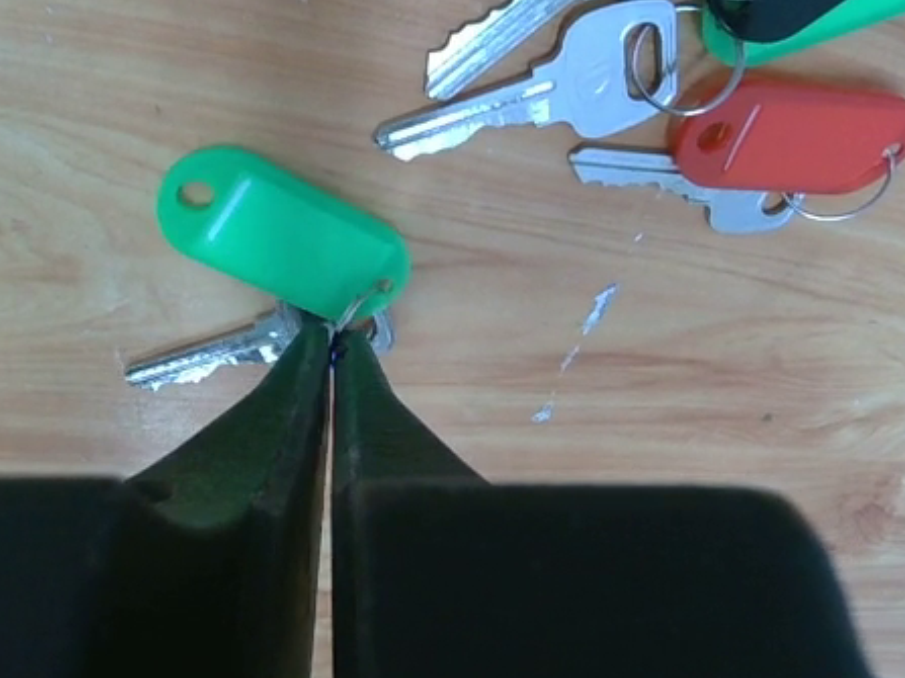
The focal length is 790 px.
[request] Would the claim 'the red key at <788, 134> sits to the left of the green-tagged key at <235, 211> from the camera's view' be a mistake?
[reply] Yes.
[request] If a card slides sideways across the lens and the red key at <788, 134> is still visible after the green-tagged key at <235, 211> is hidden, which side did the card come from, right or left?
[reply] Left.
